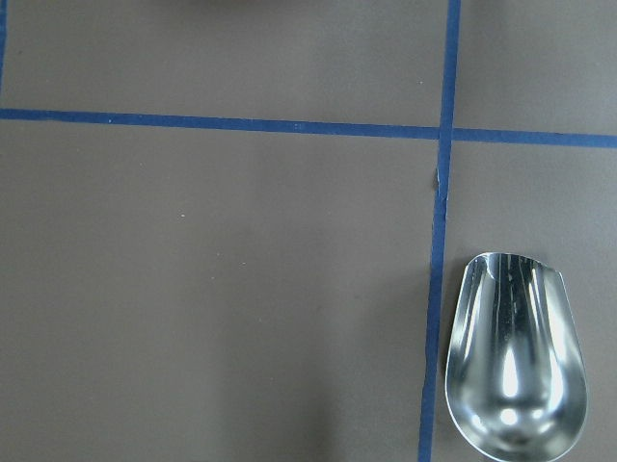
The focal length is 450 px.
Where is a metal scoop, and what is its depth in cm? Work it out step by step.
Location: (515, 370)
Opposite edges: (447, 357), (581, 357)
Size in the image = 581 - 447 = 134 px
Physical size ~ 9.6 cm
Distance from the camera = focal length * physical size / size in the image = 450 * 9.6 / 134 = 32.2 cm
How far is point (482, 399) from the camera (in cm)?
32.8
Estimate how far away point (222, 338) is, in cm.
37.1
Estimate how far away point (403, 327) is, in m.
0.357
